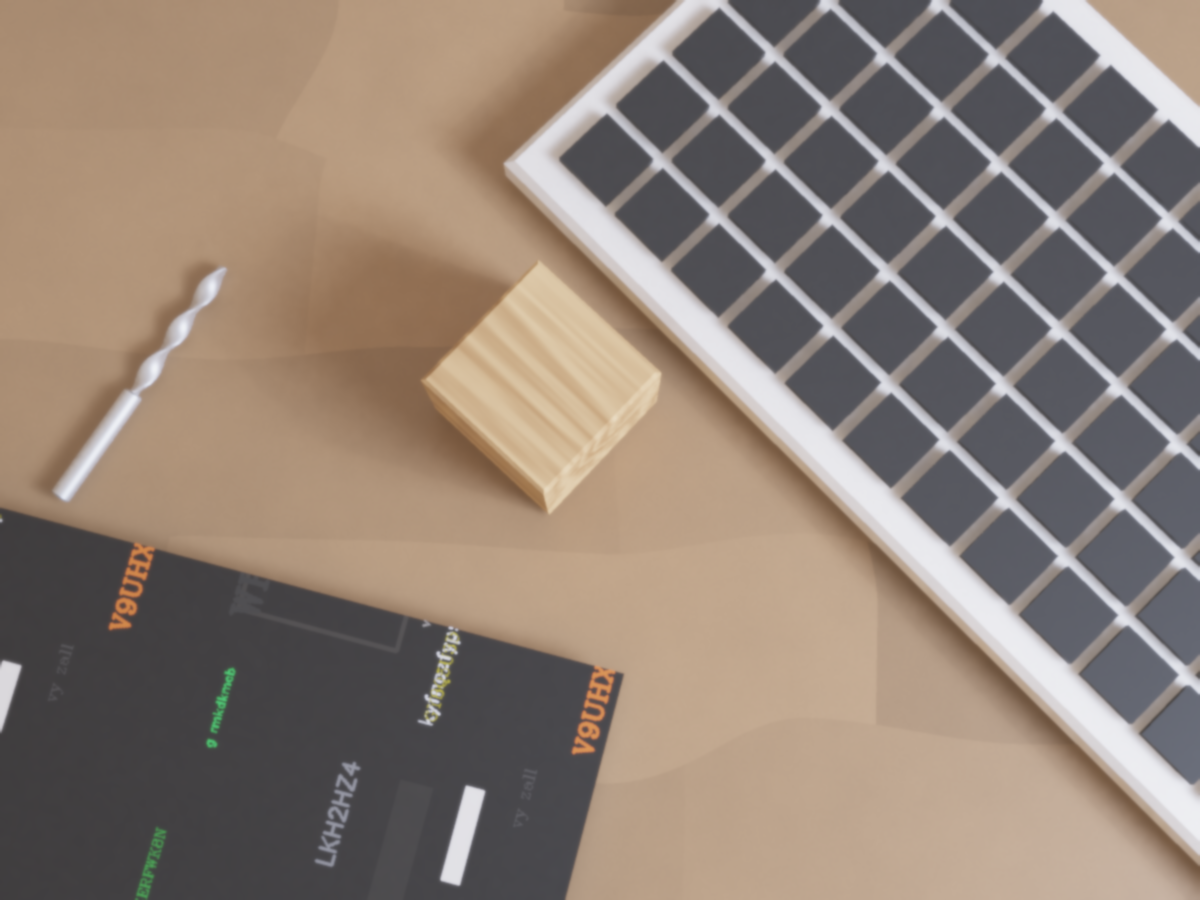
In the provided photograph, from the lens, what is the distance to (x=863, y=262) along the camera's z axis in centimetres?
43.2

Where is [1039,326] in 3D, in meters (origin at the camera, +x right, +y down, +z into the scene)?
(0.103, -0.029, 0.429)

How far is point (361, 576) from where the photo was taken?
43.8cm

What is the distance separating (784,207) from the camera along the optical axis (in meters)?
0.434

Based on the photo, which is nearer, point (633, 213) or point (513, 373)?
point (513, 373)

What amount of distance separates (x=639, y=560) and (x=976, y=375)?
0.091m

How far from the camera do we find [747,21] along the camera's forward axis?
44.3cm

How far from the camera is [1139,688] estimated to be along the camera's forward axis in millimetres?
416

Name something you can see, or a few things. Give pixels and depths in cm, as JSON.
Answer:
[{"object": "cube", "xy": [543, 386], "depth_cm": 40.6}]

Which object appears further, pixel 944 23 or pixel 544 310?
pixel 944 23

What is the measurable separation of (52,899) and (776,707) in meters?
0.173

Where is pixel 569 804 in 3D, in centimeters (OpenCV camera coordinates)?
(-0.7, 8.1, 42.0)

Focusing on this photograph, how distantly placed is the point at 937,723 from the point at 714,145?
14.7cm

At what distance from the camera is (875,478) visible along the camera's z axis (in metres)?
0.427

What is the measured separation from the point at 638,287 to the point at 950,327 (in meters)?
0.074

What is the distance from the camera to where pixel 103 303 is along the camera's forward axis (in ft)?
1.469

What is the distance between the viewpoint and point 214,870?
0.418 meters
